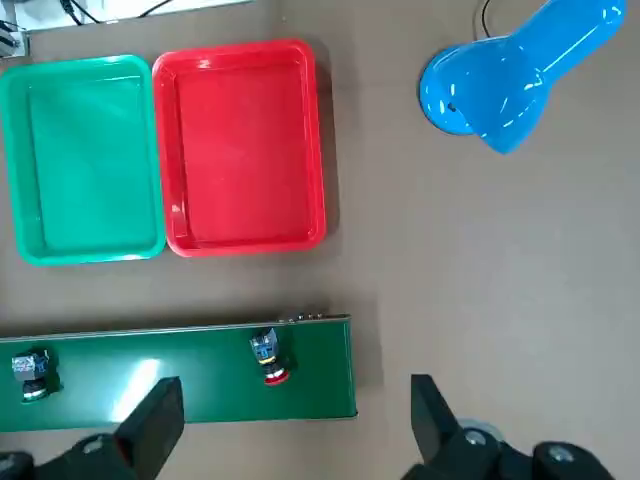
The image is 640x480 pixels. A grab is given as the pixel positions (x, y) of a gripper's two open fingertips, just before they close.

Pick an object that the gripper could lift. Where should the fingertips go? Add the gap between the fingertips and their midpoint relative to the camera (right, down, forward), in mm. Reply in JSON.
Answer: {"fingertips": [[254, 366], [292, 354]], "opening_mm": 61, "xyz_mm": [-73, 181, 587]}

